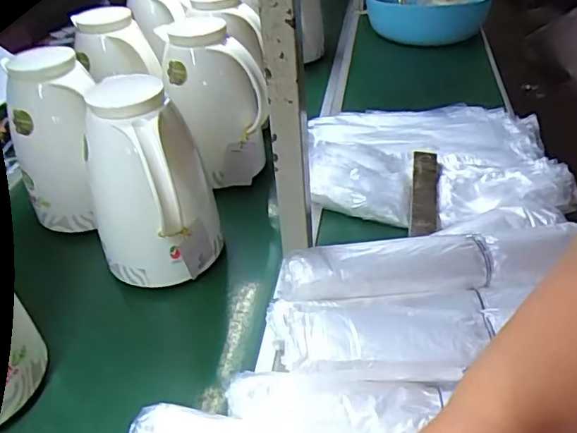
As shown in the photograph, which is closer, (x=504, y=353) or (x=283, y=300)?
(x=504, y=353)

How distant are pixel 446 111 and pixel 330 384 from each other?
694 millimetres

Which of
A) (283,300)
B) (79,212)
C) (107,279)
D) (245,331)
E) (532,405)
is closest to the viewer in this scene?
(532,405)

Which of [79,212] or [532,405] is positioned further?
[79,212]

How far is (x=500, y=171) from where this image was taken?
822 mm

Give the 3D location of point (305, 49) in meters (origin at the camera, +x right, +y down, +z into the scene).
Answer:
(0.042, -0.407, 1.298)

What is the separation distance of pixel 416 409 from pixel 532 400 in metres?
0.240

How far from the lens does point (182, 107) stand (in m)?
0.823

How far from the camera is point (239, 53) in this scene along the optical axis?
0.789 m

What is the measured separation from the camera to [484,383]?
0.269 metres

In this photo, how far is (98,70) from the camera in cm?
92.1

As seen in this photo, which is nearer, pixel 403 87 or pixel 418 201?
pixel 418 201

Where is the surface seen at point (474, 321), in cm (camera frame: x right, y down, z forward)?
(17.7, 10.0, 50.8)

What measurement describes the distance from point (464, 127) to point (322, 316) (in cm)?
61.3

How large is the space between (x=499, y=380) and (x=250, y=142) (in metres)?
0.652

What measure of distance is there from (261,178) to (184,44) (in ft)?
0.813

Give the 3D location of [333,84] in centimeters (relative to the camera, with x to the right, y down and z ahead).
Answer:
(10.3, -30.1, 121.9)

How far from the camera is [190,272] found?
27.25 inches

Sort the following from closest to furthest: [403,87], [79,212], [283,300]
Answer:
[283,300], [79,212], [403,87]

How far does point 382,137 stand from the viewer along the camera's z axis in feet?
3.225

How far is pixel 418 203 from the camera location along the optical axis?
2.610ft

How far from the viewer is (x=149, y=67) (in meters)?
0.887

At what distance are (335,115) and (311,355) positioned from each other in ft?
2.113
